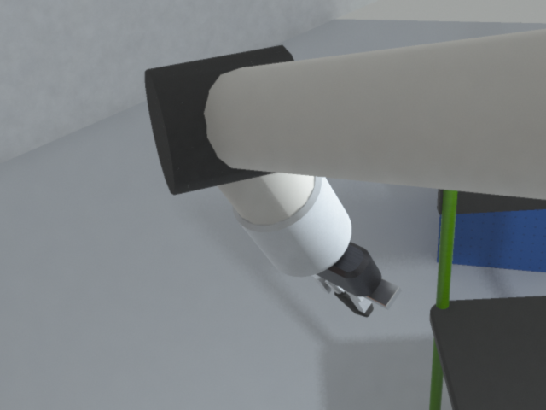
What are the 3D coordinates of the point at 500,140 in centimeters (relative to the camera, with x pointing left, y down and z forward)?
(-6.9, -2.0, 23.6)

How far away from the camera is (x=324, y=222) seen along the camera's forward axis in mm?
493

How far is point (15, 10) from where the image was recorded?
3128 mm

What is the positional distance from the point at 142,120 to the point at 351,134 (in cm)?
336.1

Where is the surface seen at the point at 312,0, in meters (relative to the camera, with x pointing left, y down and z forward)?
(-0.224, -1.155, 4.367)

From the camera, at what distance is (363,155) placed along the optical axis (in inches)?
11.79

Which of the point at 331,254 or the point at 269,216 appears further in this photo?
the point at 331,254

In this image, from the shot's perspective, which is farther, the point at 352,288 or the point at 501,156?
the point at 352,288

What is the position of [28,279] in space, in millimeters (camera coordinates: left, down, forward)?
(826, 252, 2612)

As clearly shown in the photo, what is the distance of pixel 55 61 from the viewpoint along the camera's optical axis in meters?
3.34

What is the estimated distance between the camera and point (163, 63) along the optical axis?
3762mm

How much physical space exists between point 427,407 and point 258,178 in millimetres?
1728

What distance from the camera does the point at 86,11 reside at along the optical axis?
3.36 metres

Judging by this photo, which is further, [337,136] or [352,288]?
[352,288]

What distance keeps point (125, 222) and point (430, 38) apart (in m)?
2.17

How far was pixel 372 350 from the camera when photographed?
2.22m

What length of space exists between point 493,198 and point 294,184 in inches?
45.01

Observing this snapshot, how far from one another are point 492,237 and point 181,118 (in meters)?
2.17

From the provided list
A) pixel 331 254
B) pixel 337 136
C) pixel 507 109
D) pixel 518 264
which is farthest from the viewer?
pixel 518 264

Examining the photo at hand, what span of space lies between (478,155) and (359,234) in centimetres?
247.6

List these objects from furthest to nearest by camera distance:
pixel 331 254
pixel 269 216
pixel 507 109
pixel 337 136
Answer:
pixel 331 254 > pixel 269 216 > pixel 337 136 > pixel 507 109

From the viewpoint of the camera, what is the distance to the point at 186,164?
40.9 cm

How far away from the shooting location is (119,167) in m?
3.22
